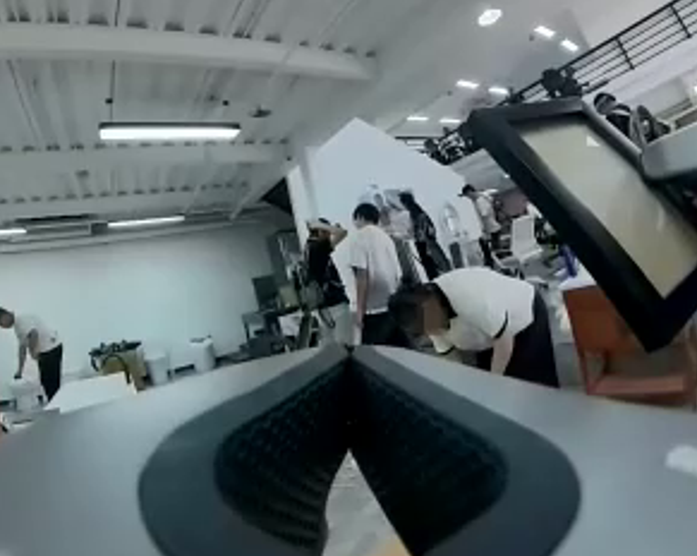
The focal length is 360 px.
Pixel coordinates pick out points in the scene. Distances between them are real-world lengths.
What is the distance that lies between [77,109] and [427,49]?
2.85 m

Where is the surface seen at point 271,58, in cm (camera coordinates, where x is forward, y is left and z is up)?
(211.2, 53.6, 147.6)

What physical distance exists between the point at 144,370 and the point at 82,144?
374.7cm

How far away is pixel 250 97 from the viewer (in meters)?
2.83

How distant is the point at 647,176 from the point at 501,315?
1.45 meters

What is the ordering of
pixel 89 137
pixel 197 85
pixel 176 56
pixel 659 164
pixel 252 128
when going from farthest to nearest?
pixel 252 128, pixel 89 137, pixel 197 85, pixel 176 56, pixel 659 164

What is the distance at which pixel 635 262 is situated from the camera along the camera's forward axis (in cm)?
15.6

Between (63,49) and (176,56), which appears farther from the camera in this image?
(176,56)

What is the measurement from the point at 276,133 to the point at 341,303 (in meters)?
2.10

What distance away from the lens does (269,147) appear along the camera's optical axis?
13.270ft

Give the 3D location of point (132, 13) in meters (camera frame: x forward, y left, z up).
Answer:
(1.501, 1.278, 1.450)

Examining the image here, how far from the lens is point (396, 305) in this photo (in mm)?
1679

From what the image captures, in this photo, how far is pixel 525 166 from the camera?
0.572ft

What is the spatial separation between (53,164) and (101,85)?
1464 mm

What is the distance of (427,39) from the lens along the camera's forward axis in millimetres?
2196

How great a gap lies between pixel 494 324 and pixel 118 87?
113.95 inches

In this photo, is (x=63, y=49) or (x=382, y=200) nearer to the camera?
(x=63, y=49)

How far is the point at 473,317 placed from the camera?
1552 mm

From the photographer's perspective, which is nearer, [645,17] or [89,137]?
[89,137]

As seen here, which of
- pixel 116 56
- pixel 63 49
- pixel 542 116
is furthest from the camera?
pixel 116 56

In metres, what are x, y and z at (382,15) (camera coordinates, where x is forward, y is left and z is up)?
(2.110, -0.256, 1.852)

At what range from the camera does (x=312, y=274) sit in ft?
9.86

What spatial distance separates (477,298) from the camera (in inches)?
60.72
